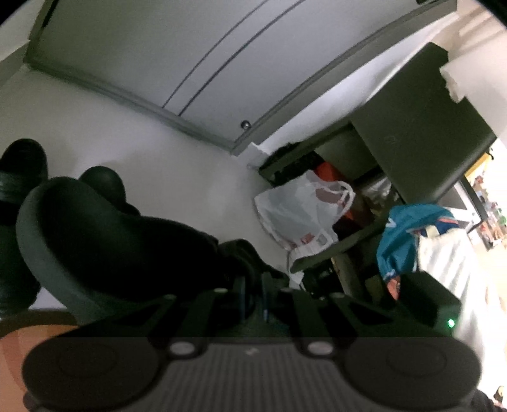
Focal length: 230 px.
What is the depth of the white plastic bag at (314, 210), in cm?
64.8
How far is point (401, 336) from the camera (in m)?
0.059
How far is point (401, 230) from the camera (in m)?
0.448
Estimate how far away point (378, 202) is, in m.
1.269
